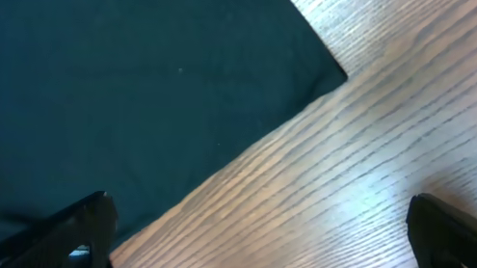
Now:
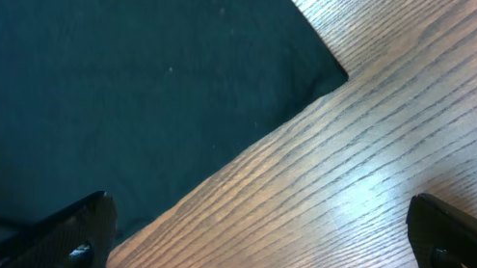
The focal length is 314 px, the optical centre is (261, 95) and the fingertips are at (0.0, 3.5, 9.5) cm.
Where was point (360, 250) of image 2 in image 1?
[360, 248]
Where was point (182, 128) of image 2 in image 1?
[189, 127]
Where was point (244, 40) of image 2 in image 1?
[249, 42]
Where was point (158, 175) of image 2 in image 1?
[165, 172]
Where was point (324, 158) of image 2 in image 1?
[324, 156]
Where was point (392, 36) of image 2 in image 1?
[389, 38]
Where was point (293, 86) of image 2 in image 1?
[295, 86]
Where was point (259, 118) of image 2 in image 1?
[262, 116]
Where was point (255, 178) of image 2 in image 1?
[259, 176]
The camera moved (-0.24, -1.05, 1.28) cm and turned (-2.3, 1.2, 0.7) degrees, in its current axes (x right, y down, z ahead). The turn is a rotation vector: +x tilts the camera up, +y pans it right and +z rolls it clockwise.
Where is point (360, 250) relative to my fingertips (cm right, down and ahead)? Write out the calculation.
In image 1: (360, 248)
Lens distortion: small
Without the rotation = (360, 248) rotated by (2.3, -1.2, -0.7) degrees = (353, 231)
Parallax in y = 231 − 250 = -19 px
Pixels from centre = 231 − 95 = 136 px
Depth = (focal length × move down − pixels from centre × move ahead) ÷ parallax = (314 × (-1.05) − 136 × 1.28) ÷ (-19) = (-329.7 − 174.08) ÷ (-19) = -503.78 ÷ (-19) = 26.5 cm
Right of the camera ≈ 8.5 cm
Down from the camera ≈ 13.2 cm
From the fingertips = (right, down, depth) − fingertips = (8.5, 13.2, 26.5) − (0.0, 3.5, 9.5) = (8.5, 9.7, 17.0) cm
Between the fingers? no
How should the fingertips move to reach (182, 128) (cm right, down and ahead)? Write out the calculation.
In image 1: (189, 127)
Lens distortion: small
Without the rotation = (189, 127) rotated by (2.3, -1.2, -0.7) degrees = (183, 115)
Parallax in y = 115 − 128 = -13 px
Pixels from centre = 115 − 95 = 20 px
Depth = (focal length × move down − pixels from centre × move ahead) ÷ parallax = (314 × (-1.05) − 20 × 1.28) ÷ (-13) = (-329.7 − 25.6) ÷ (-13) = -355.3 ÷ (-13) = 27.3 cm
Right of the camera = (x − centre x) × depth ÷ focal length = (182 − 261) × 27.3 ÷ 314 = -6.9 cm
Down from the camera = (y − centre y) × depth ÷ focal length = (128 − 95) × 27.3 ÷ 314 = 2.9 cm
From the fingertips = (right, down, depth) − fingertips = (-6.9, 2.9, 27.3) − (0.0, 3.5, 9.5) = (-6.9, -0.6, 17.8) cm
Between the fingers? no
